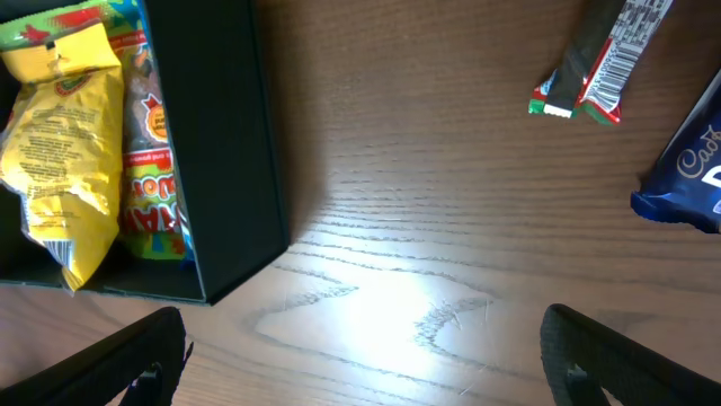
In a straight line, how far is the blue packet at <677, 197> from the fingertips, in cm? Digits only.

15.9

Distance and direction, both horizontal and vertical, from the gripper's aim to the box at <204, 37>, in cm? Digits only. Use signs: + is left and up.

+7.6, +7.0

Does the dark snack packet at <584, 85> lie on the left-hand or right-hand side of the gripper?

right

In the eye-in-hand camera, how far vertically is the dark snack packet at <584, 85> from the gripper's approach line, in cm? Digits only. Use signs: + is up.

+5.2

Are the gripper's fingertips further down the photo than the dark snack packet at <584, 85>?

yes

